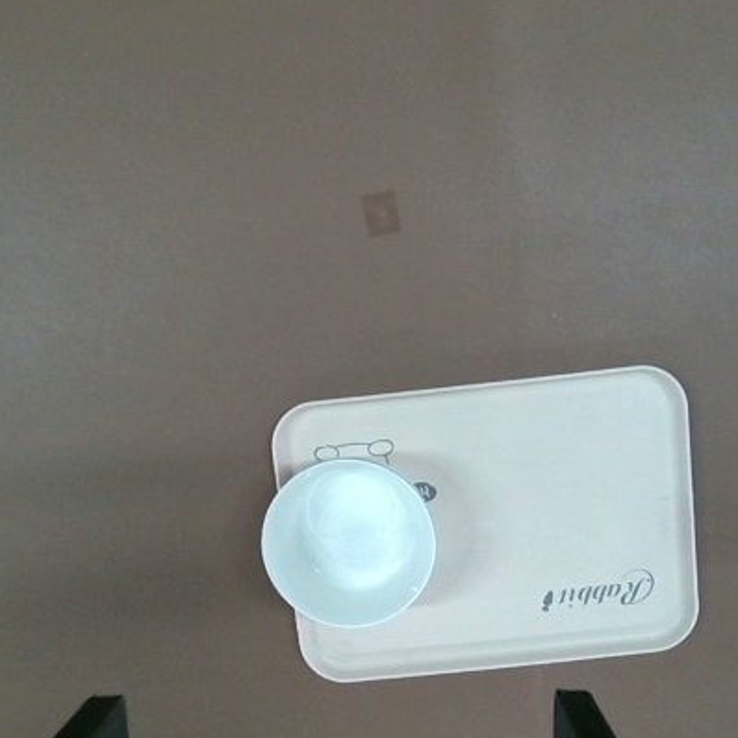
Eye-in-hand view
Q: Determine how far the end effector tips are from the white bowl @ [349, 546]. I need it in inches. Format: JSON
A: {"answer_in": 14.5}
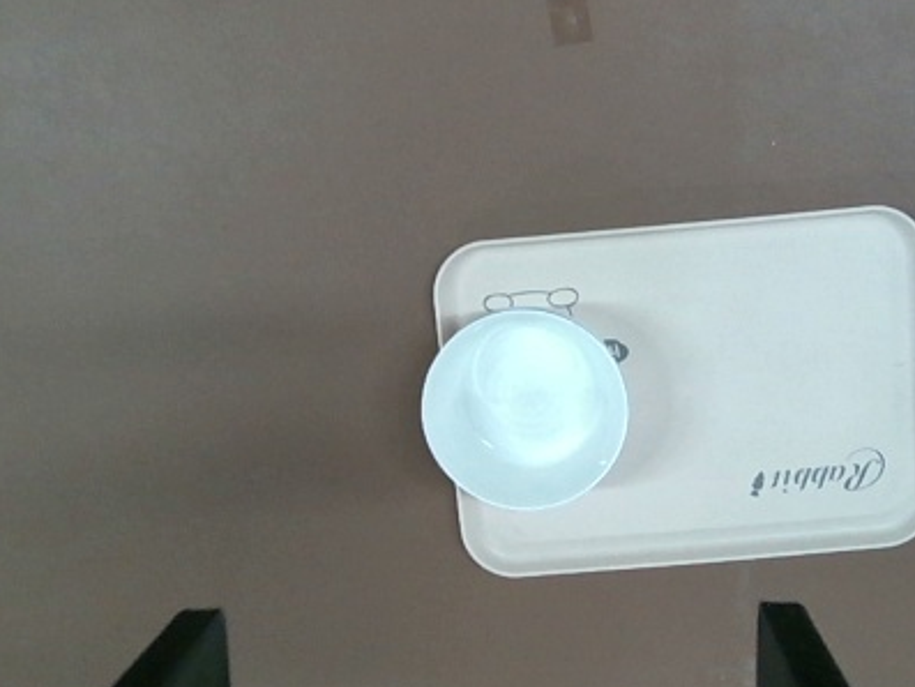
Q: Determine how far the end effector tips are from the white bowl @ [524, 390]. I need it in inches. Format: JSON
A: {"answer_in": 15.3}
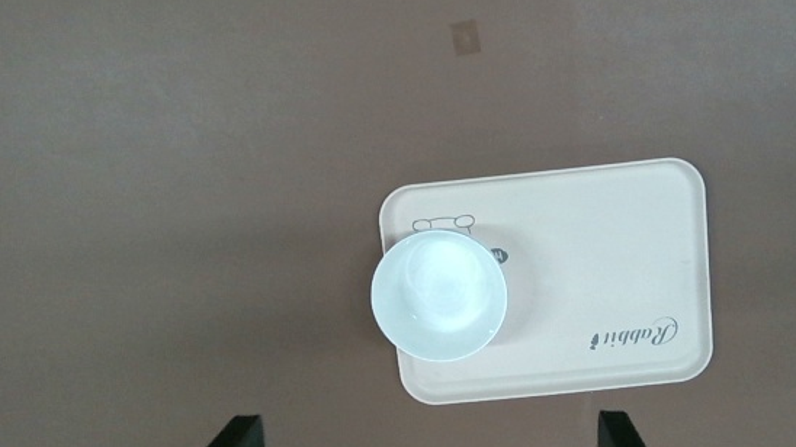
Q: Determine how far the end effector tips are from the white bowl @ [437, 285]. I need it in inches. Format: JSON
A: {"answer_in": 14.4}
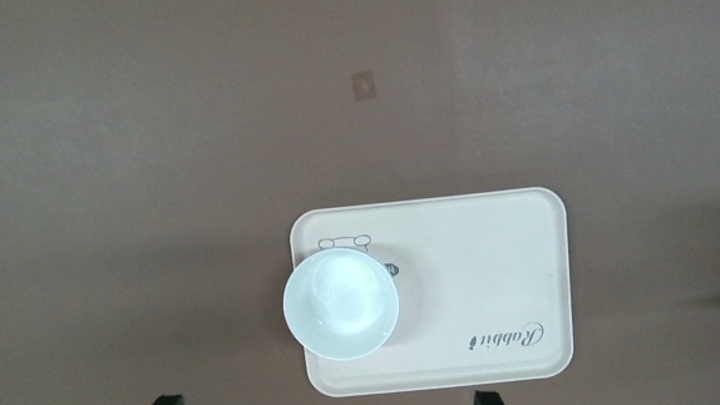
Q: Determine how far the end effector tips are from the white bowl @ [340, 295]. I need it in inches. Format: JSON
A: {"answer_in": 14.8}
